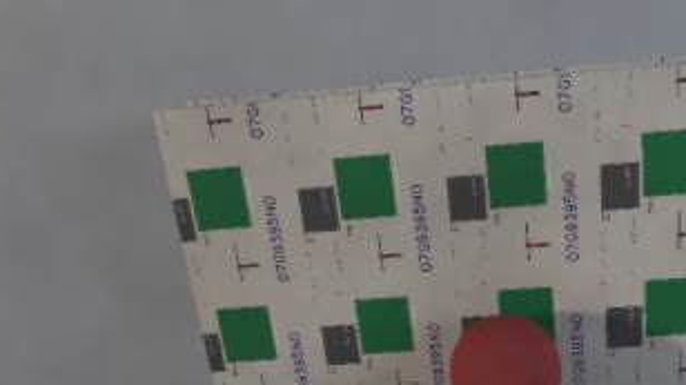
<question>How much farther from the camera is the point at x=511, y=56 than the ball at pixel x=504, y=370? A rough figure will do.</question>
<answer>41 mm.</answer>
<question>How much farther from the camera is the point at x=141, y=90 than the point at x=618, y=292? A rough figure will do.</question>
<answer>53 mm.</answer>
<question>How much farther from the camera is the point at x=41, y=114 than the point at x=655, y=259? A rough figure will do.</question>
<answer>71 mm.</answer>
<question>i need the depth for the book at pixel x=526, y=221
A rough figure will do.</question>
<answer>260 mm.</answer>
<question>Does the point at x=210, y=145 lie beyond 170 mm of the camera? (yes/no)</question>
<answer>Yes.</answer>
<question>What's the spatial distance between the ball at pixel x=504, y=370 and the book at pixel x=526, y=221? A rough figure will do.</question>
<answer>56 mm.</answer>
